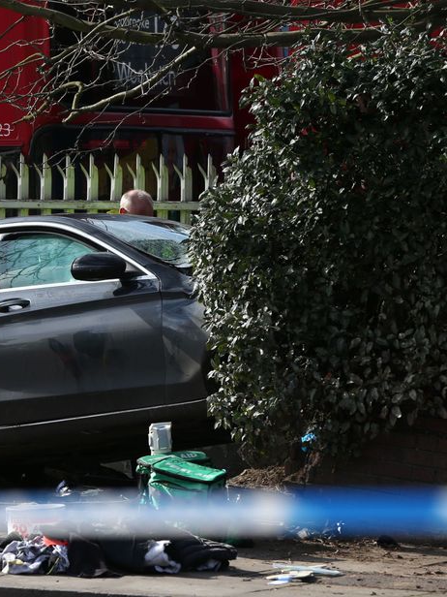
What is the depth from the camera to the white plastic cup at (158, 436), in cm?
1407.0
